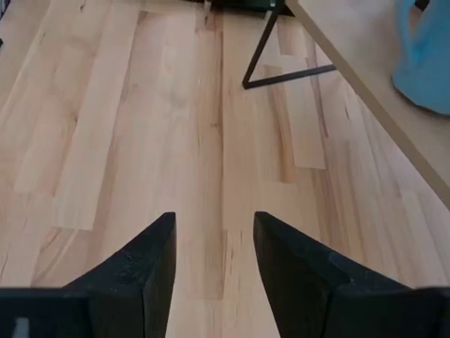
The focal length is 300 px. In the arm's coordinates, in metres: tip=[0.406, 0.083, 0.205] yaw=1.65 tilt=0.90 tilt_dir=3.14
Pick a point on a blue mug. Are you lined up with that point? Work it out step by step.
Blue mug: at (442, 73)
Where the gripper would land, going straight down: (177, 302)
Error right in the image: about 0.187 m
Error up in the image: about 0.143 m
Image right, in the arm's axes = (cos(yaw), sin(yaw)) = (cos(1.65), sin(1.65)) = (-0.079, 0.997)
Image up, in the arm's axes = (-sin(yaw), cos(yaw)) = (-0.997, -0.079)
Move = error right * image right + error up * image up = 0.187 * (-0.079, 0.997) + 0.143 * (-0.997, -0.079) = (-0.157, 0.175) m
Target = tip + move = (0.406, 0.083) + (-0.157, 0.175) = (0.249, 0.258) m
Length of the move = sqrt((-0.157)^2 + 0.175^2) = 0.235 m
Lined up (within 0.02 m)? 0.235 >= 0.02, so no
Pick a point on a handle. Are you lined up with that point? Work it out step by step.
Handle: at (403, 24)
Where the gripper would land, going straight down: (177, 302)
Error right in the image: about 0.168 m
Error up in the image: about 0.191 m
Image right, in the arm's axes = (cos(yaw), sin(yaw)) = (cos(1.65), sin(1.65)) = (-0.079, 0.997)
Image up, in the arm's axes = (-sin(yaw), cos(yaw)) = (-0.997, -0.079)
Move = error right * image right + error up * image up = 0.168 * (-0.079, 0.997) + 0.191 * (-0.997, -0.079) = (-0.204, 0.152) m
Target = tip + move = (0.406, 0.083) + (-0.204, 0.152) = (0.202, 0.235) m
Length of the move = sqrt((-0.204)^2 + 0.152^2) = 0.254 m
Lined up (within 0.02 m)? 0.254 >= 0.02, so no
